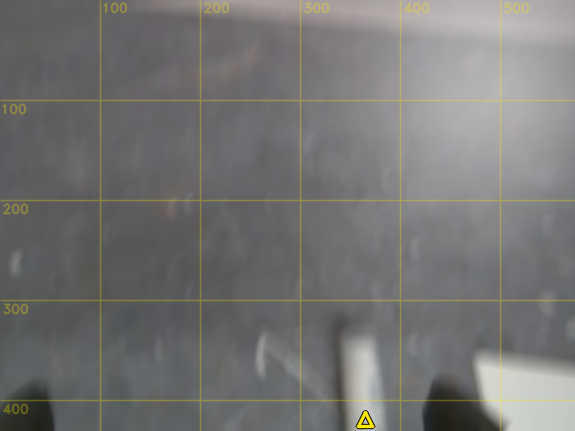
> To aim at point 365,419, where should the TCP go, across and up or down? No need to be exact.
Right by 84mm, down by 149mm
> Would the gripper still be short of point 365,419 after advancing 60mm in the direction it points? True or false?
True
